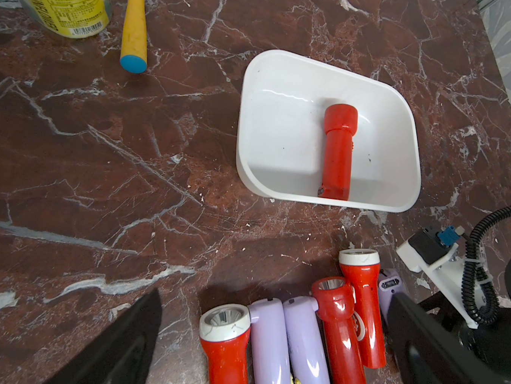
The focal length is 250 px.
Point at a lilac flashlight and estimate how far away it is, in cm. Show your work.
Location: (268, 337)
Opposite edges: (251, 346), (287, 343)
Size in the image = √((287 - 251)² + (346 - 343)²) = 36 px
Real size ≈ 3.5 cm
Distance from the camera = focal length · real size / size in the image = 250 · 3.5 / 36 = 24.3 cm
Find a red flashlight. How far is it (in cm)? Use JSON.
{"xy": [331, 290], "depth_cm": 27.8}
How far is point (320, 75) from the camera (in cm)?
32.9
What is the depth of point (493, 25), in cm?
68.3
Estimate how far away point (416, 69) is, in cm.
49.1
